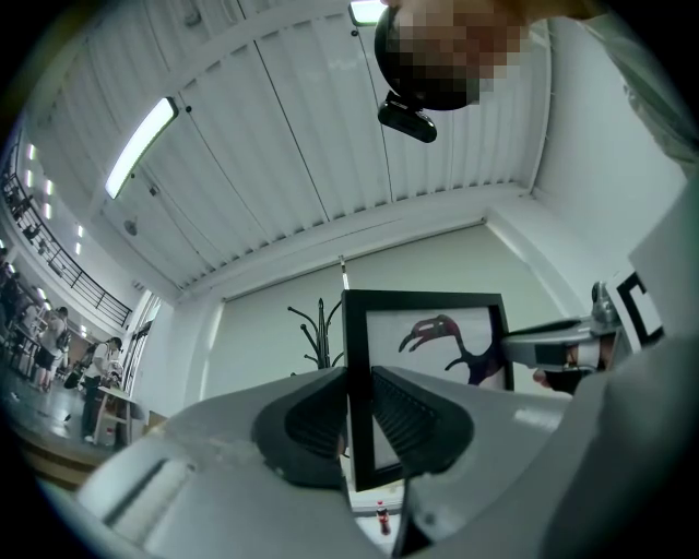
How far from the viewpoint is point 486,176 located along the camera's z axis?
140.5cm

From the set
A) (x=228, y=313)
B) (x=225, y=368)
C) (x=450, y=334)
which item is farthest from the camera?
(x=228, y=313)

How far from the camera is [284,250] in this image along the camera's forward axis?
1658 millimetres

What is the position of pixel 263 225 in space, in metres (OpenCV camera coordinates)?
(-0.956, -0.618, 1.572)

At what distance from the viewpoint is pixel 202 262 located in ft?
5.690

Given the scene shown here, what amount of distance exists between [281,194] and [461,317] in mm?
1694

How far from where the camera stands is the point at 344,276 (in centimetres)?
157.2

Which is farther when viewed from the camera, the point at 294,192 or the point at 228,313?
the point at 228,313

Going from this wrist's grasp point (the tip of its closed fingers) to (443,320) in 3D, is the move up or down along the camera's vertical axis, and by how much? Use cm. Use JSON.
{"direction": "up", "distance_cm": 2.2}

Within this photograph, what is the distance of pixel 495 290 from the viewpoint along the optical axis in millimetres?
1074

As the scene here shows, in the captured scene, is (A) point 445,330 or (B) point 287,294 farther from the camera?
(B) point 287,294

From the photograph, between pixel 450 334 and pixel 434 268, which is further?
pixel 434 268

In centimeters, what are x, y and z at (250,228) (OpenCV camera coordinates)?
(-111.1, -59.1, 156.1)

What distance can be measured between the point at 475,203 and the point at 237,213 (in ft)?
8.162

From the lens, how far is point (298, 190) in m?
1.370

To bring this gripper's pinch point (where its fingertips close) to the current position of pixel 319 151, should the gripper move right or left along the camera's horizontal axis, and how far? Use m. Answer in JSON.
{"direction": "left", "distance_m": 0.291}

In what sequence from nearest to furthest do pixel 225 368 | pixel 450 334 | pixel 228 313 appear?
pixel 450 334 → pixel 225 368 → pixel 228 313

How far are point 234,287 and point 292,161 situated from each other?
5.278 ft

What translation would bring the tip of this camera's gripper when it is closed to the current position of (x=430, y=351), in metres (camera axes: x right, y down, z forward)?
(0.054, 0.001, 0.010)

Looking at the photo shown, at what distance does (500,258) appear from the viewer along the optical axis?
4.007 ft

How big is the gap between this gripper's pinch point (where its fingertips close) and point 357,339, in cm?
1.5

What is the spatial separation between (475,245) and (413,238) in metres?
0.632

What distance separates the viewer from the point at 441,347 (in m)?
0.122

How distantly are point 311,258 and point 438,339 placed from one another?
1671 millimetres

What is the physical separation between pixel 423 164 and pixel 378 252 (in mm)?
994

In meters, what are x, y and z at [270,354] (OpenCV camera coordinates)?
(-0.716, 0.611, 1.265)

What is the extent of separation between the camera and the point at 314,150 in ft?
3.681
